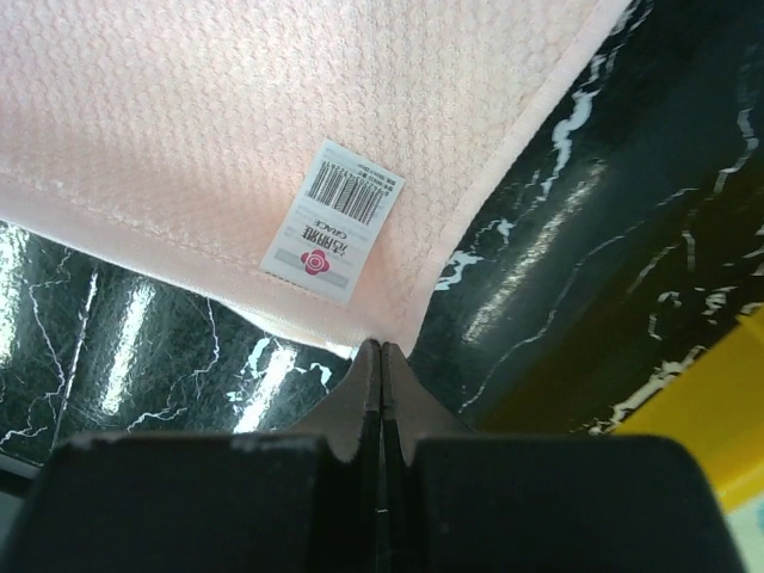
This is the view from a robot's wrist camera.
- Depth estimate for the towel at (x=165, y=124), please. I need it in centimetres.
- Around 15.6 cm
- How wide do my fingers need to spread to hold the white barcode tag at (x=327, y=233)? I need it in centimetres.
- Around 3.1 cm
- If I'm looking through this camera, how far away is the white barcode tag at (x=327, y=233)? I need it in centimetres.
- Around 16.5 cm
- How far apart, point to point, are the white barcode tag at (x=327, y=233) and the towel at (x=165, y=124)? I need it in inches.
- Around 2.6 in
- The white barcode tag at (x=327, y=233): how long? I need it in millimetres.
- Around 49 mm
